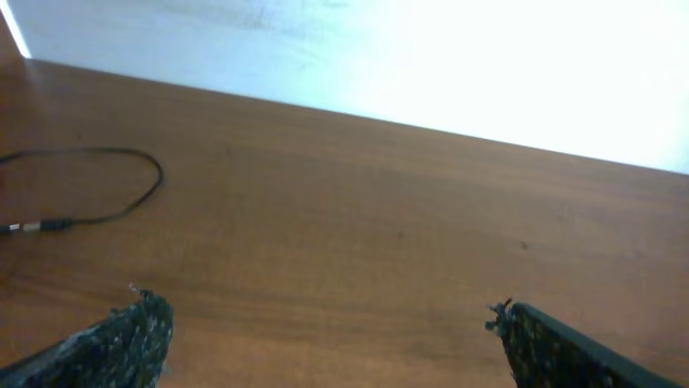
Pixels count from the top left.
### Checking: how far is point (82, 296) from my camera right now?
29.1 cm

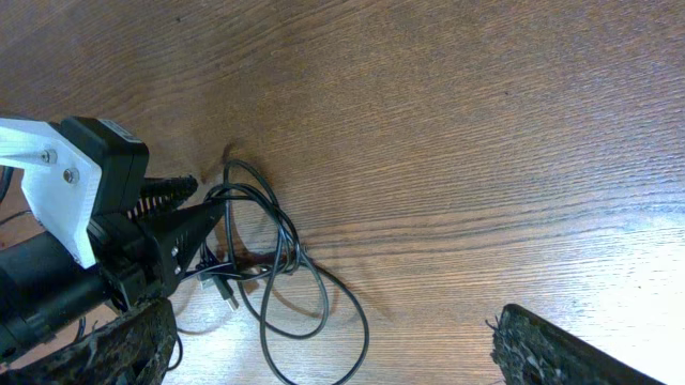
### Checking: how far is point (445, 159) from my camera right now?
23.2 cm

